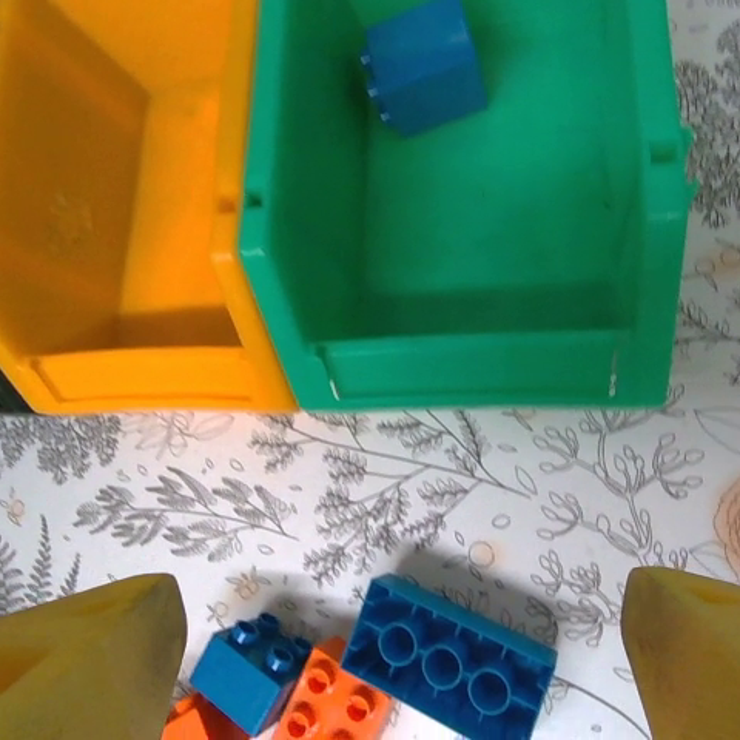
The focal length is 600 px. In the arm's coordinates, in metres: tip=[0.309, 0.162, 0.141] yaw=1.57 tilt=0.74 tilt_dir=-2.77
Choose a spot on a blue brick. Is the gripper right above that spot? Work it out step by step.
Blue brick: pixel (447, 662)
Spot straight below the gripper: (514, 552)
Offset right in the picture ≈ -0.021 m
Offset up in the picture ≈ -0.033 m
Picture right, in the arm's axes = (cos(yaw), sin(yaw)) = (cos(1.57), sin(1.57)) = (0.001, 1.000)
Picture up, in the arm's axes = (-sin(yaw), cos(yaw)) = (-1.000, 0.001)
Move = offset right · picture right + offset up · picture up = -0.021 · (0.001, 1.000) + (-0.033) · (-1.000, 0.001) = (0.033, -0.021) m
Target = tip + move = (0.309, 0.162) + (0.033, -0.021) = (0.342, 0.141) m
Distance to move = √(0.033² + (-0.021)²) = 0.039 m
Lined up (within 0.02 m)? 0.039 ≥ 0.02, so no
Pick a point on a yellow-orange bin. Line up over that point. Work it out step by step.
Yellow-orange bin: pixel (91, 270)
Spot straight below the gripper: (514, 552)
Offset right in the picture ≈ -0.174 m
Offset up in the picture ≈ 0.121 m
Picture right, in the arm's axes = (cos(yaw), sin(yaw)) = (cos(1.57), sin(1.57)) = (0.001, 1.000)
Picture up, in the arm's axes = (-sin(yaw), cos(yaw)) = (-1.000, 0.001)
Move = offset right · picture right + offset up · picture up = -0.174 · (0.001, 1.000) + 0.121 · (-1.000, 0.001) = (-0.121, -0.174) m
Target = tip + move = (0.309, 0.162) + (-0.121, -0.174) = (0.188, -0.012) m
Distance to move = √((-0.121)² + (-0.174)²) = 0.212 m
Lined up already (within 0.02 m)? 0.212 ≥ 0.02, so no
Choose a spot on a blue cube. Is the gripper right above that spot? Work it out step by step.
Blue cube: pixel (420, 54)
Spot straight below the gripper: (514, 552)
Offset right in the picture ≈ -0.018 m
Offset up in the picture ≈ 0.180 m
Picture right, in the arm's axes = (cos(yaw), sin(yaw)) = (cos(1.57), sin(1.57)) = (0.001, 1.000)
Picture up, in the arm's axes = (-sin(yaw), cos(yaw)) = (-1.000, 0.001)
Move = offset right · picture right + offset up · picture up = -0.018 · (0.001, 1.000) + 0.180 · (-1.000, 0.001) = (-0.180, -0.018) m
Target = tip + move = (0.309, 0.162) + (-0.180, -0.018) = (0.129, 0.144) m
Distance to move = √((-0.180)² + (-0.018)²) = 0.181 m
Lined up (within 0.02 m)? 0.181 ≥ 0.02, so no
